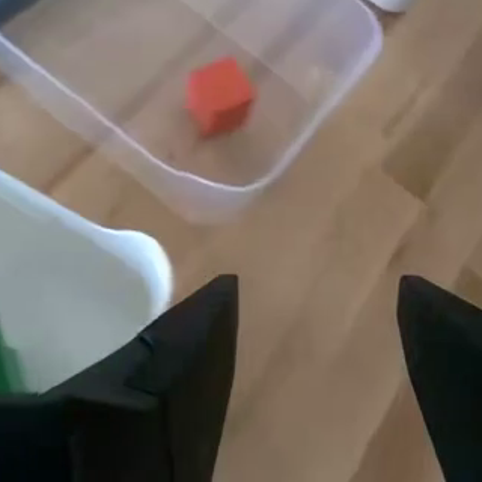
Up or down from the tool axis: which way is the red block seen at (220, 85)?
up
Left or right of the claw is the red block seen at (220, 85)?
left
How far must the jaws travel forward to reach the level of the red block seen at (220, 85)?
about 193 mm
